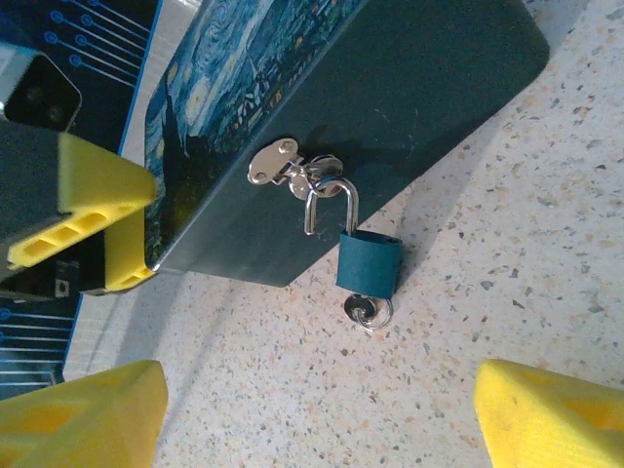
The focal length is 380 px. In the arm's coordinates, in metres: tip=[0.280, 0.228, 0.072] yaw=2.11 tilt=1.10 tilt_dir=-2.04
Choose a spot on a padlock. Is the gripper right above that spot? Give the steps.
Padlock: pixel (370, 266)
Where the gripper would land: (452, 382)
Error right in the picture: about -0.016 m
Error up in the picture: about 0.042 m
Picture right, in the arm's axes = (cos(yaw), sin(yaw)) = (cos(2.11), sin(2.11)) = (-0.513, 0.858)
Picture up, in the arm's axes = (-sin(yaw), cos(yaw)) = (-0.858, -0.513)
Move = error right * picture right + error up * picture up = -0.016 * (-0.513, 0.858) + 0.042 * (-0.858, -0.513) = (-0.028, -0.035) m
Goal = tip + move = (0.280, 0.228) + (-0.028, -0.035) = (0.252, 0.193) m
Length of the move = sqrt((-0.028)^2 + (-0.035)^2) = 0.045 m
Lined up (within 0.02 m)? 0.045 >= 0.02, so no
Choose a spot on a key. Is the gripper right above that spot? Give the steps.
Key: pixel (363, 310)
Where the gripper would land: (452, 382)
Error right in the picture: about -0.033 m
Error up in the picture: about 0.030 m
Picture right, in the arm's axes = (cos(yaw), sin(yaw)) = (cos(2.11), sin(2.11)) = (-0.513, 0.858)
Picture up, in the arm's axes = (-sin(yaw), cos(yaw)) = (-0.858, -0.513)
Move = error right * picture right + error up * picture up = -0.033 * (-0.513, 0.858) + 0.030 * (-0.858, -0.513) = (-0.009, -0.044) m
Goal = tip + move = (0.280, 0.228) + (-0.009, -0.044) = (0.271, 0.184) m
Length of the move = sqrt((-0.009)^2 + (-0.044)^2) = 0.045 m
Lined up (within 0.02 m)? 0.045 >= 0.02, so no
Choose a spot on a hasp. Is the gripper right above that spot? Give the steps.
Hasp: pixel (274, 161)
Where the gripper would land: (452, 382)
Error right in the picture: about -0.018 m
Error up in the picture: about 0.070 m
Picture right, in the arm's axes = (cos(yaw), sin(yaw)) = (cos(2.11), sin(2.11)) = (-0.513, 0.858)
Picture up, in the arm's axes = (-sin(yaw), cos(yaw)) = (-0.858, -0.513)
Move = error right * picture right + error up * picture up = -0.018 * (-0.513, 0.858) + 0.070 * (-0.858, -0.513) = (-0.051, -0.051) m
Goal = tip + move = (0.280, 0.228) + (-0.051, -0.051) = (0.229, 0.177) m
Length of the move = sqrt((-0.051)^2 + (-0.051)^2) = 0.072 m
Lined up (within 0.02 m)? 0.072 >= 0.02, so no
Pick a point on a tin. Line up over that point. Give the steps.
Tin: pixel (409, 117)
Where the gripper would land: (452, 382)
Error right in the picture: about 0.016 m, ignoring height (the point only appears left of the landing spot because of the viewpoint)
Error up in the picture: about 0.086 m
Picture right, in the arm's axes = (cos(yaw), sin(yaw)) = (cos(2.11), sin(2.11)) = (-0.513, 0.858)
Picture up, in the arm's axes = (-sin(yaw), cos(yaw)) = (-0.858, -0.513)
Move = error right * picture right + error up * picture up = 0.016 * (-0.513, 0.858) + 0.086 * (-0.858, -0.513) = (-0.082, -0.030) m
Goal = tip + move = (0.280, 0.228) + (-0.082, -0.030) = (0.198, 0.198) m
Length of the move = sqrt((-0.082)^2 + (-0.030)^2) = 0.087 m
Lined up to begin with (within 0.02 m)? 0.087 >= 0.02, so no
